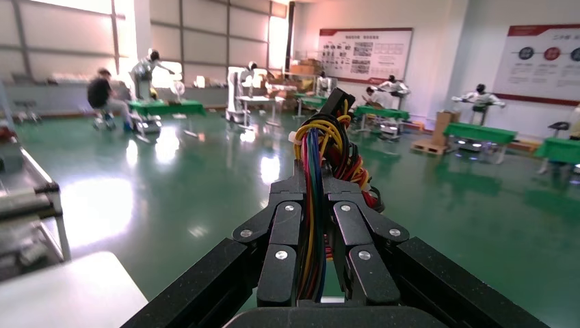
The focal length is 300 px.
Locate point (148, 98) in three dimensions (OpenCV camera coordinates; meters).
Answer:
(-2.499, -1.197, 5.178)

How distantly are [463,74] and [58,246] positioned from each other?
712.9 centimetres

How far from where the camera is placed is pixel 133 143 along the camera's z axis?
181.31 inches

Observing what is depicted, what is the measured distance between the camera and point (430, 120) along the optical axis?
6599 millimetres

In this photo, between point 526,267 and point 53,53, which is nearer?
point 526,267

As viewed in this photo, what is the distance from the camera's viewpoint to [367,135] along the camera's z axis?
21.305ft

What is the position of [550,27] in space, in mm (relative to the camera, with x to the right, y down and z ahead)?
(4620, -2502, 5297)

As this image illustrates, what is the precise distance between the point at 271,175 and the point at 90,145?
108.36 inches

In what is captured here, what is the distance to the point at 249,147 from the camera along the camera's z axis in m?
4.92

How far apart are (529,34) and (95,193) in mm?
7371

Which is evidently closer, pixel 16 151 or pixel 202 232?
pixel 16 151

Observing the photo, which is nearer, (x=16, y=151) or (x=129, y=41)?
(x=16, y=151)

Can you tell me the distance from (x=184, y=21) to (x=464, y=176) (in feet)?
20.99

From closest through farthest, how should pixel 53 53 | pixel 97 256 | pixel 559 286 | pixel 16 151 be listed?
pixel 97 256, pixel 16 151, pixel 559 286, pixel 53 53

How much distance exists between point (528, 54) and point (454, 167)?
287.7cm

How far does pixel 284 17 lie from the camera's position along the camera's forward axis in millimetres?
8295

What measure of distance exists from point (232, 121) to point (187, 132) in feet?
4.63

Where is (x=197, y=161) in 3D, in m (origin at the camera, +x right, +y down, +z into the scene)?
(-1.300, -0.078, 4.094)

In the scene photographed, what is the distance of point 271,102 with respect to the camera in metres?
6.75

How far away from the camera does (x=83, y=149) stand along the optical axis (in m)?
4.13

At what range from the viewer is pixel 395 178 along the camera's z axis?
410.6 centimetres

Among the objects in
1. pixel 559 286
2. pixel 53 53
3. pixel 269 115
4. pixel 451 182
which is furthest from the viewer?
pixel 269 115

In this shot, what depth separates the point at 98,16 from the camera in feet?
18.74
